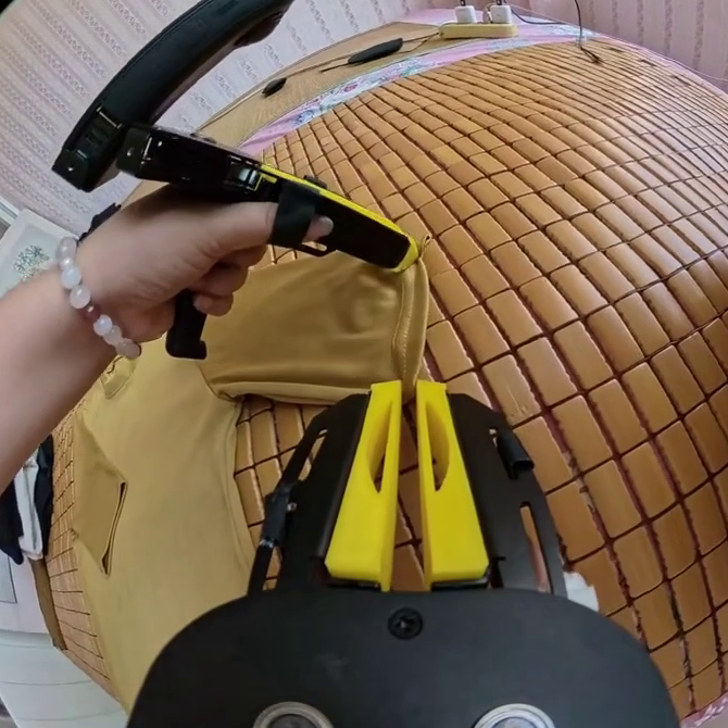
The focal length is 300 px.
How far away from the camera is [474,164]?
0.222 m

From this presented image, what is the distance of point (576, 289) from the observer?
0.485 ft

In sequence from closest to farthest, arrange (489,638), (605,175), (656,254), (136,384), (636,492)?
1. (489,638)
2. (636,492)
3. (656,254)
4. (605,175)
5. (136,384)

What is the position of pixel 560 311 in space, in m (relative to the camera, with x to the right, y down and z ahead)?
(0.110, -0.032, 0.147)

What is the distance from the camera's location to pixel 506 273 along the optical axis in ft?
0.562

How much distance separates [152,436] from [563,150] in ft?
1.570

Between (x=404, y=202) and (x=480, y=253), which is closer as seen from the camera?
(x=480, y=253)

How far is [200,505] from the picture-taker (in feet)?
0.691

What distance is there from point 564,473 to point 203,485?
0.250 meters

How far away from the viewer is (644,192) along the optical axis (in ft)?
0.479

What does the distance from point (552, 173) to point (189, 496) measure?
0.397 m

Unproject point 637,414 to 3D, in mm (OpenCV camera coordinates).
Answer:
(136, 24, 111)

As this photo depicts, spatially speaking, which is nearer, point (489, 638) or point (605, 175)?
point (489, 638)

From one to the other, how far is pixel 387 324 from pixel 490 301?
6.5cm

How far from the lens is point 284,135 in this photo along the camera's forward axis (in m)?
0.441

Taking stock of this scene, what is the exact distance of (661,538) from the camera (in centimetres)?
8.3

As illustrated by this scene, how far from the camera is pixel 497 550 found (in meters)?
0.054

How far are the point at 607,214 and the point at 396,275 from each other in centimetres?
16.0

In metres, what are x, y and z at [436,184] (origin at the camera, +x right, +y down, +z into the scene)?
(0.057, -0.154, 0.230)

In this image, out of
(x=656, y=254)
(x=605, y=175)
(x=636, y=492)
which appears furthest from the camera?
(x=605, y=175)

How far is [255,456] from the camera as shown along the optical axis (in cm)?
19.9

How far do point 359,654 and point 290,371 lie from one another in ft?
0.594

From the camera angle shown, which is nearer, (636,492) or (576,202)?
(636,492)
